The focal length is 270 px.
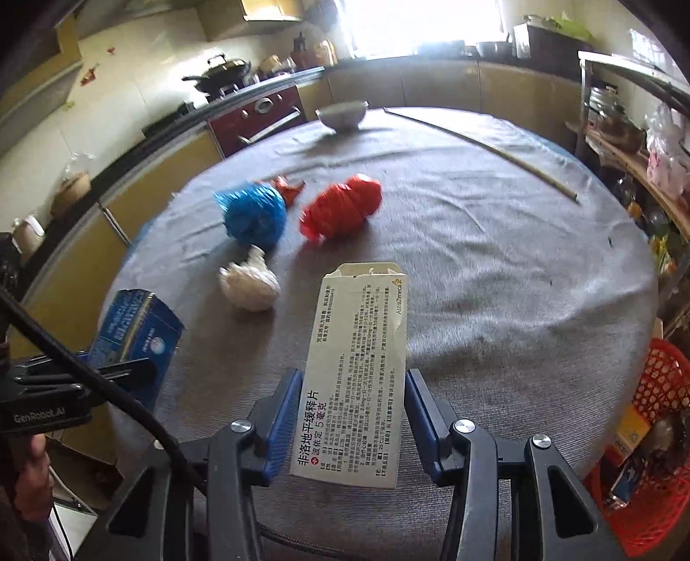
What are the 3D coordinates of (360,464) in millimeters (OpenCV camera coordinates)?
(6, 73, 89)

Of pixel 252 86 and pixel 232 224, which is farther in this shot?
pixel 252 86

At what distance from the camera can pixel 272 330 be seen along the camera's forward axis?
205 millimetres

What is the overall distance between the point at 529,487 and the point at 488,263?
18.5 centimetres

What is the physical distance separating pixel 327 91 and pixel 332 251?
1508mm

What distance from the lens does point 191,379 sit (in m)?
0.189

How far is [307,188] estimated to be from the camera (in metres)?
0.364

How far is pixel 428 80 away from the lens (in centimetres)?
111.1

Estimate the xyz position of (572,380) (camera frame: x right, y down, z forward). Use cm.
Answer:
(14.6, 6.0, 11.8)

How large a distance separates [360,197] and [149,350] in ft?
0.706

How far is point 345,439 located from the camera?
96 millimetres

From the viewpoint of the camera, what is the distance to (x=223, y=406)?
0.167 metres

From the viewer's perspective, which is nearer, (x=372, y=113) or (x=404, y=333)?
(x=404, y=333)

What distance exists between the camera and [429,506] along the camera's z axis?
0.324ft

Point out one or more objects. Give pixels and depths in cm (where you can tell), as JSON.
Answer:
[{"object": "red basket", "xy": [661, 433]}, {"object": "white medicine box", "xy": [356, 372], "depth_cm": 11.2}]

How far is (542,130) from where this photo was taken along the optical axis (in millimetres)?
1008

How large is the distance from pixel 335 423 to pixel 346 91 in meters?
1.682

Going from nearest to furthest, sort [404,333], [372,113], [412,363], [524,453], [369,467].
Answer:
[524,453] → [369,467] → [404,333] → [412,363] → [372,113]
